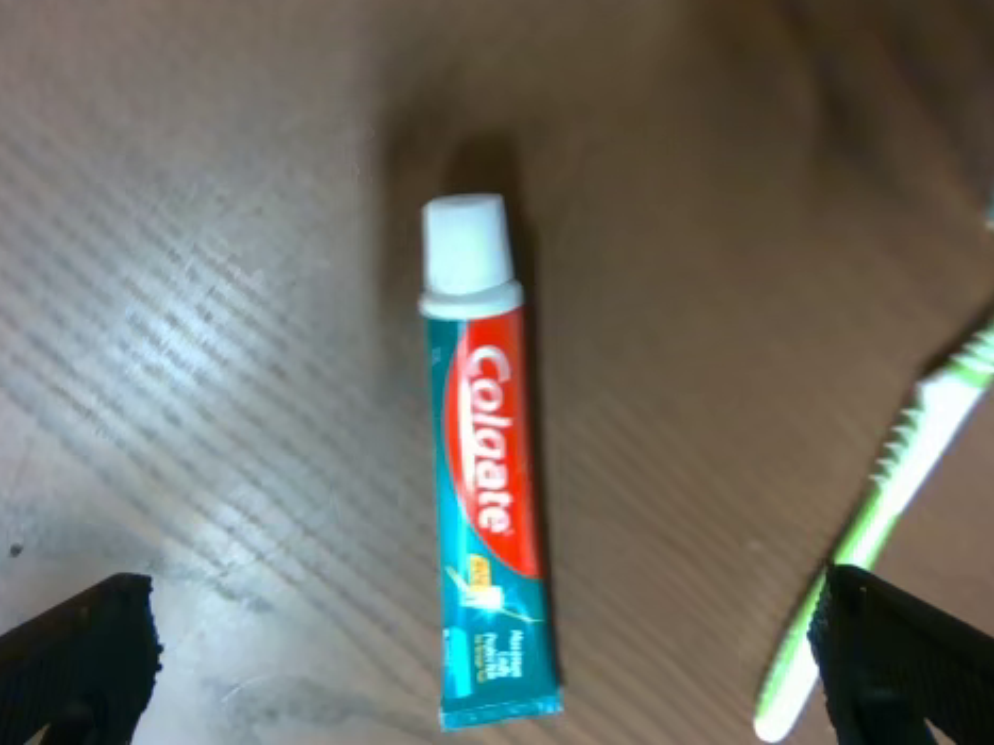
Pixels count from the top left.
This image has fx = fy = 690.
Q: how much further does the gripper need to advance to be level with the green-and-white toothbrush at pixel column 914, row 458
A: 8.0 cm
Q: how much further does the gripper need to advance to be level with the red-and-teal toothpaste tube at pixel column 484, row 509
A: 5.7 cm
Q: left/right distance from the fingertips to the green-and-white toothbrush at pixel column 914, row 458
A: right 11.6 cm
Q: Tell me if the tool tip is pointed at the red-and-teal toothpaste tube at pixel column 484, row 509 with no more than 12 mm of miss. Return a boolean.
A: false
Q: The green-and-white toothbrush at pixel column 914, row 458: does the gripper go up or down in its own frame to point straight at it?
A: down
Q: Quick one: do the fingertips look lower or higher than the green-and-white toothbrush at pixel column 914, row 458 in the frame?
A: lower
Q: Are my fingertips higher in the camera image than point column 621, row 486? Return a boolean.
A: false
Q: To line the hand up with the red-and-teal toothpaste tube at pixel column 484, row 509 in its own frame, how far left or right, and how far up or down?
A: right 0.4 cm and down 2.8 cm
